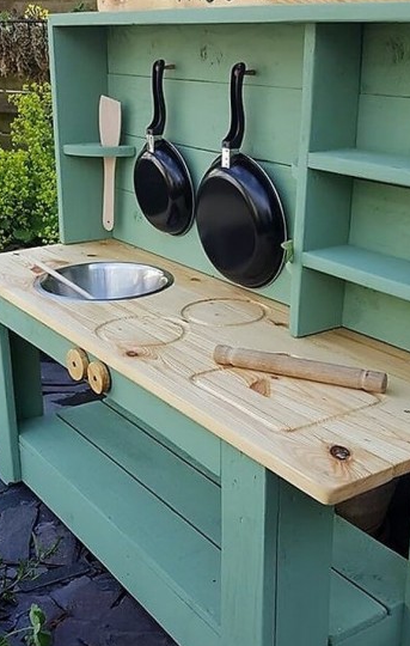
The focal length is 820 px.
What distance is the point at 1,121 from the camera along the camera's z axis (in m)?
4.35

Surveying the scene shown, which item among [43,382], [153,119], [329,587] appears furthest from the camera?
[43,382]

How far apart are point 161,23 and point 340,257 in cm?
68

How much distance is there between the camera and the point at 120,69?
7.59ft

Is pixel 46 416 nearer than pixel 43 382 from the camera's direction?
Yes

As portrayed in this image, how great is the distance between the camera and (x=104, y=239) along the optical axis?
8.11 feet

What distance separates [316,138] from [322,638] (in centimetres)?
90

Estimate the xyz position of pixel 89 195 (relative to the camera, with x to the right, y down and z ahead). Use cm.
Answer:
(-34, -37, 241)

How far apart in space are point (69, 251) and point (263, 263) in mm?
748

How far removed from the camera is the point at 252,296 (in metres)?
1.91

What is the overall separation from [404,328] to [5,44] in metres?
2.96

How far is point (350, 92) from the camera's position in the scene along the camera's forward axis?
1.52 m

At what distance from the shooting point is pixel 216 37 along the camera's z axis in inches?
75.1

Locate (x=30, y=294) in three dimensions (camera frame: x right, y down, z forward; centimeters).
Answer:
(-41, -7, 195)

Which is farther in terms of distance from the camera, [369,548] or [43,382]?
[43,382]

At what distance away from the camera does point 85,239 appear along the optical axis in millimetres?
2442

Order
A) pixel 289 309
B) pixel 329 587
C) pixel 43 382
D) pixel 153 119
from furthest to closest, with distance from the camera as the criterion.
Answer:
pixel 43 382, pixel 153 119, pixel 289 309, pixel 329 587

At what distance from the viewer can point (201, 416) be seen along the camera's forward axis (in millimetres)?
1331

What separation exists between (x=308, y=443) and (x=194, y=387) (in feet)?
0.90

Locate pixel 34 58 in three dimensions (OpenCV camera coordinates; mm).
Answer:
(-801, -1241, 3897)

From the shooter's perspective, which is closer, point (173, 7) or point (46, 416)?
point (173, 7)

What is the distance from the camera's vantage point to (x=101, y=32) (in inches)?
91.5

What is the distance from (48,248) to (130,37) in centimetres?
63
